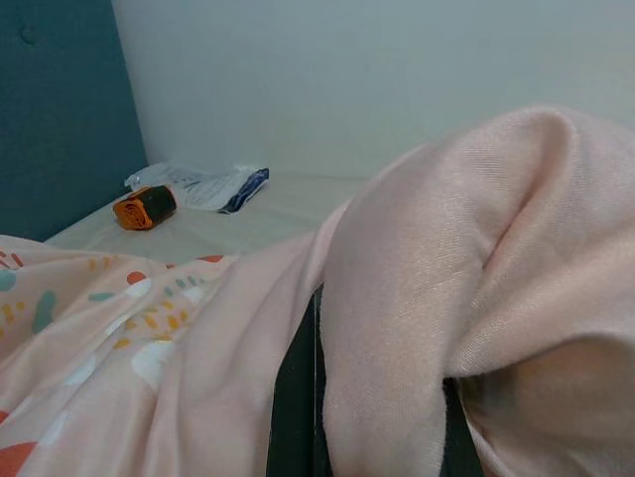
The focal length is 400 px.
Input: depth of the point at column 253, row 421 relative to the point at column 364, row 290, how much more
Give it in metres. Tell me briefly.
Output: The point at column 253, row 421 sits 0.023 m further back.
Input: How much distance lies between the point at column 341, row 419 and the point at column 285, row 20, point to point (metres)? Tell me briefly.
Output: That's roughly 0.882 m.
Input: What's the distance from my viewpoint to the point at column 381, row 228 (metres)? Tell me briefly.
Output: The depth is 0.072 m.
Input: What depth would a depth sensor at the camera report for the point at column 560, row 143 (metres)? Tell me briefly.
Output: Somewhere near 0.072 m.
